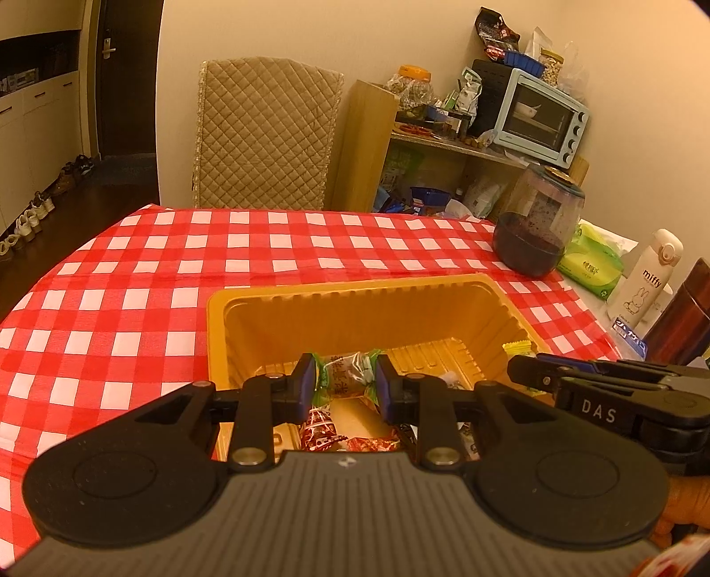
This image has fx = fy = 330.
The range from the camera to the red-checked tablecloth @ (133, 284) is 30.7 centimeters.
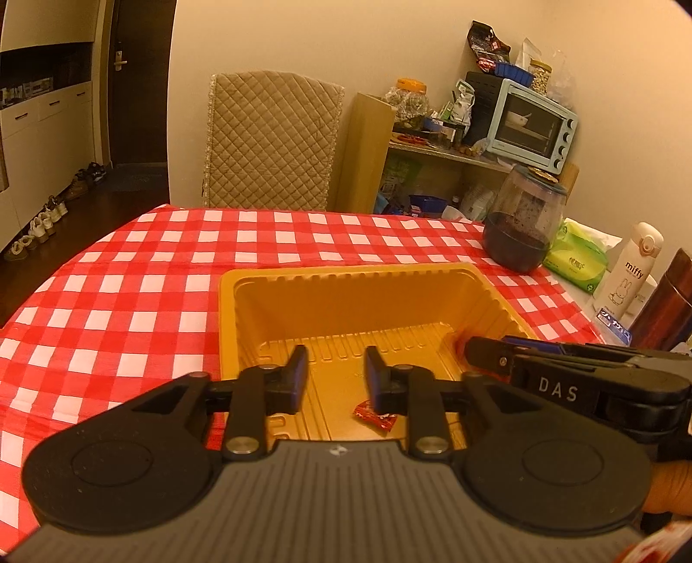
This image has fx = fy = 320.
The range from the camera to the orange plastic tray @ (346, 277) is 30.0 centimeters.
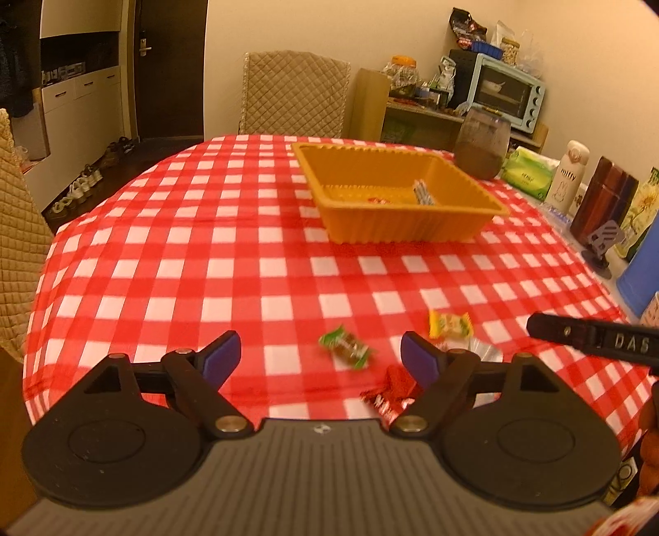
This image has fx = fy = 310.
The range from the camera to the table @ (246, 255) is 33.0 centimeters.
